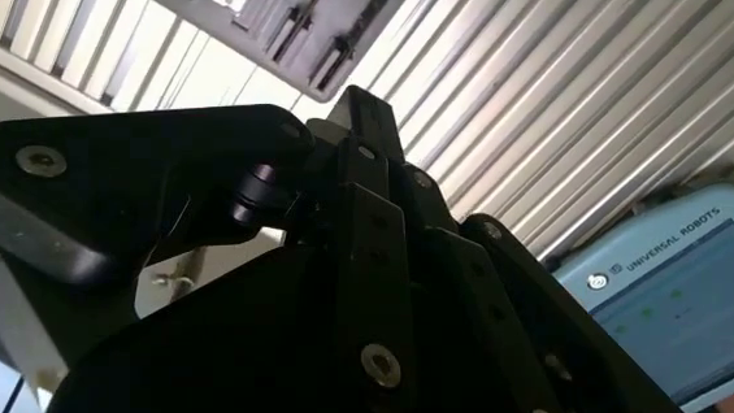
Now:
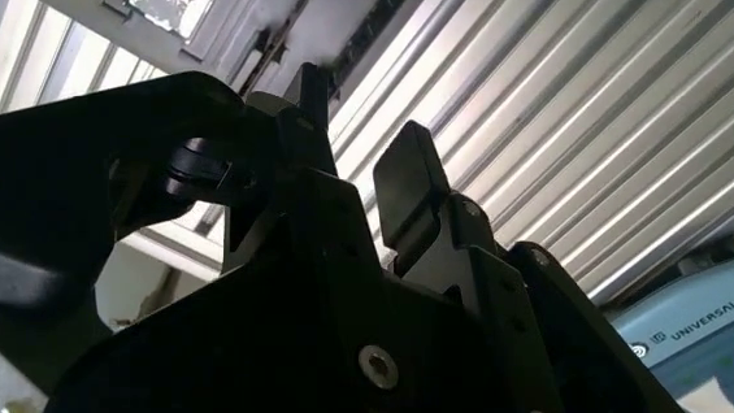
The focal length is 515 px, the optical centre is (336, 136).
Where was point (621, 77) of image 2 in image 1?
[576, 45]
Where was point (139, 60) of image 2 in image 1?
[198, 30]
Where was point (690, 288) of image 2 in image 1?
[640, 225]
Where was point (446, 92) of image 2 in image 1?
[436, 58]
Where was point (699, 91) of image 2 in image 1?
[640, 57]
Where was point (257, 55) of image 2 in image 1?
[290, 24]
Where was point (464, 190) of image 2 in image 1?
[453, 140]
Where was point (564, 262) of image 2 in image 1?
[539, 206]
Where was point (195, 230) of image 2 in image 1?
hidden
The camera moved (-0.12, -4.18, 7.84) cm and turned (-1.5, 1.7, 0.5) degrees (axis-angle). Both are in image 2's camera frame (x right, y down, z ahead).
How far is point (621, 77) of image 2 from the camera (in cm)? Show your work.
In image 1: (576, 45)
Lens distortion: small
With the camera's turn undone = (576, 45) rotated by (1.5, -1.7, -0.5) degrees = (558, 30)
Parallax in x = 558 - 621 = -63 px
Pixels from centre = 558 - 336 = 222 px
Depth = (focal length · move right - pixels from centre · move ahead) / parallax = (515 · (-0.12) - 222 · 7.84) / (-63) = (-61.8 - 1740.48) / (-63) = -1802.28 / (-63) = 28.6 cm
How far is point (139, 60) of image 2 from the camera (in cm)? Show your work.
In image 1: (198, 30)
Lens distortion: small
With the camera's turn undone = (198, 30) rotated by (1.5, -1.7, -0.5) degrees = (180, 16)
Parallax in y = 16 - 60 = -44 px
Pixels from centre = 16 - 136 = -120 px
Depth = (focal length · move down - pixels from centre · move ahead) / parallax = (515 · (-4.18) - (-120) · 7.84) / (-44) = (-2152.7 - (-940.8)) / (-44) = -1211.9 / (-44) = 27.5 cm
